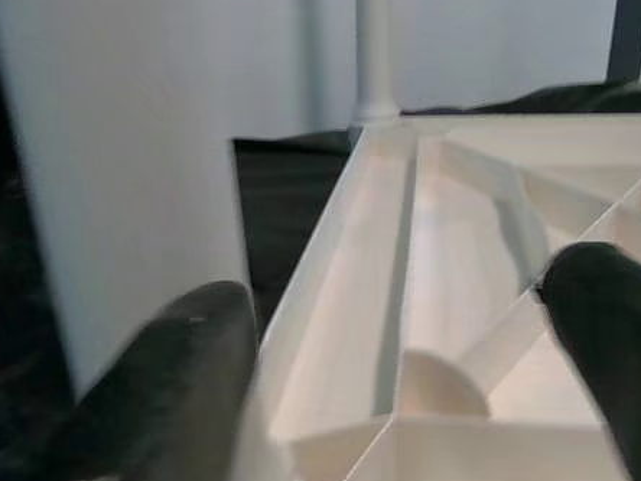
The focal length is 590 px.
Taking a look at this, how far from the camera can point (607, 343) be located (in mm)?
79

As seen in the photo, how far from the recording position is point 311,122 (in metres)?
0.665

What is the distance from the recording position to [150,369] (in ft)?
0.231

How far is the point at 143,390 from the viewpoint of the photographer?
0.219 ft

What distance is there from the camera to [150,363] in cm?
7.2

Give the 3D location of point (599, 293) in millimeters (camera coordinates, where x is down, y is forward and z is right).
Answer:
(8, 82, 40)

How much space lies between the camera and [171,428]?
64mm

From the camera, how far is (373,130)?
1.614 feet

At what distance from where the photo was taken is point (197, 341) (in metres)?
0.077

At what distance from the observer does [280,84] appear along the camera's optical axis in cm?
64.1
